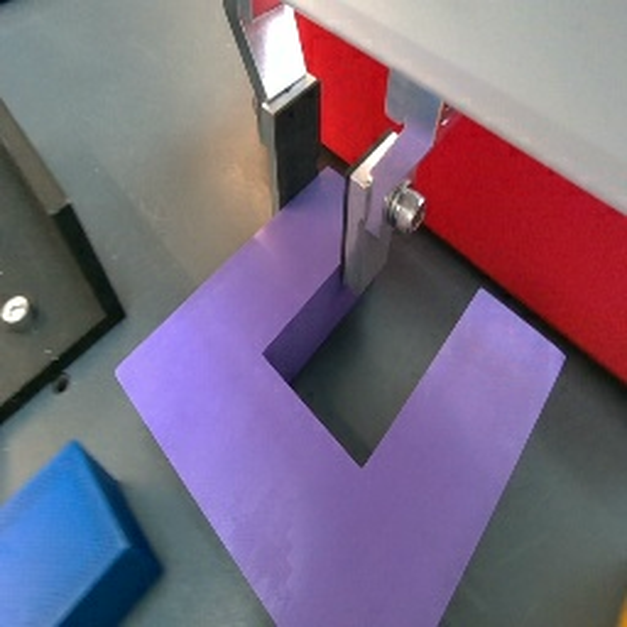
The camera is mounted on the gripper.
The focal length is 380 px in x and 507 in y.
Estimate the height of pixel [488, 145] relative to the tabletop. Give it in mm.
~45 mm.
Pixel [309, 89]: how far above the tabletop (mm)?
~55 mm.
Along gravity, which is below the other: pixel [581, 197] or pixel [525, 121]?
Pixel [581, 197].
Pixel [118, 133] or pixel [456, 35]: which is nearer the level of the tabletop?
Pixel [118, 133].
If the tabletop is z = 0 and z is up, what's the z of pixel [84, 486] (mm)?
~30 mm.
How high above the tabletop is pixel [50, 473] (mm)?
~30 mm.
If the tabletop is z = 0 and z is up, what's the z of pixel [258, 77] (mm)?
~61 mm.
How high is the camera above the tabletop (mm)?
~133 mm.
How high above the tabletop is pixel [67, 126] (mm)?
~0 mm.
